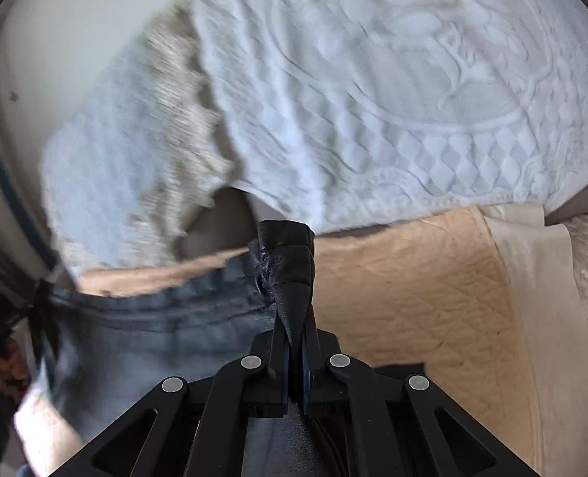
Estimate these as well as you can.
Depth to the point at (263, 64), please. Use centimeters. 28.9
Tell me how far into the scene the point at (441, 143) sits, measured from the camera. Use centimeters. 25.4
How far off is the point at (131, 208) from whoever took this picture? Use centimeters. 40.9
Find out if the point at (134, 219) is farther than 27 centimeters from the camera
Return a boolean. true
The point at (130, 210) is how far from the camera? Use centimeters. 41.3
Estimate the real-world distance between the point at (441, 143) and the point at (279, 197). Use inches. 8.9
